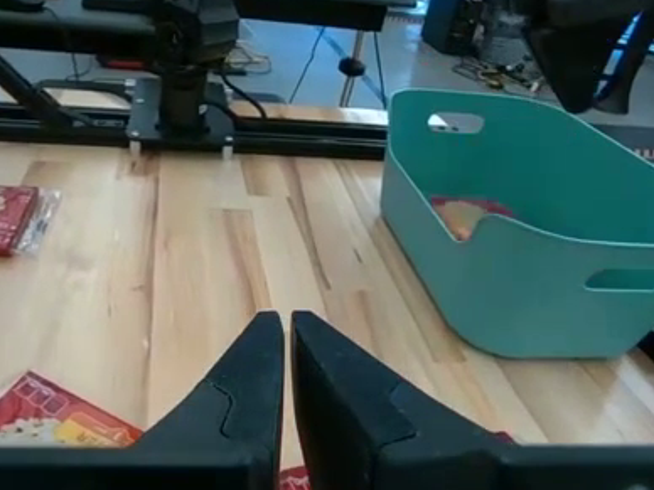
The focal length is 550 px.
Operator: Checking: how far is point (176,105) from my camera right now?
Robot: Roughly 0.607 metres.
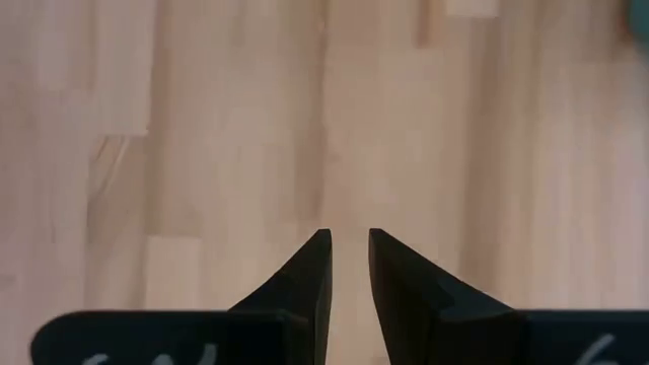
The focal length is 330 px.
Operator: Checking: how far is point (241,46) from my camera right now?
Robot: Roughly 0.259 metres.
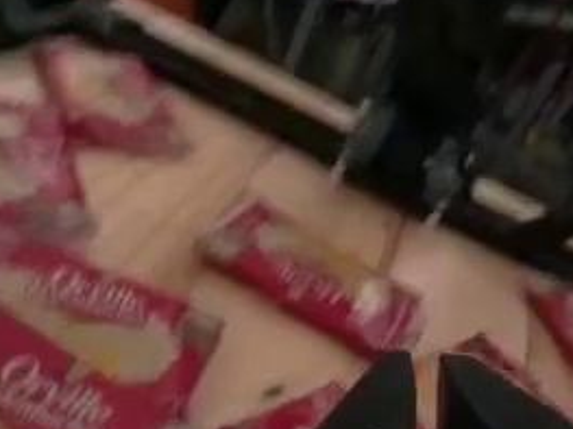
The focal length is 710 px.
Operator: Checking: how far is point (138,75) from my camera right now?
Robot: Roughly 0.707 metres.
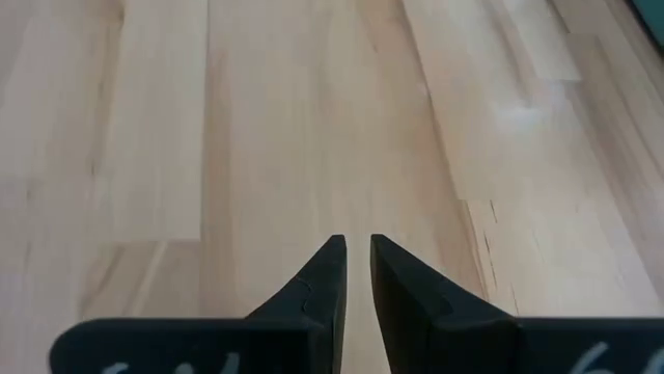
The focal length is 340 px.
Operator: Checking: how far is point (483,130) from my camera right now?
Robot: Roughly 0.216 metres.
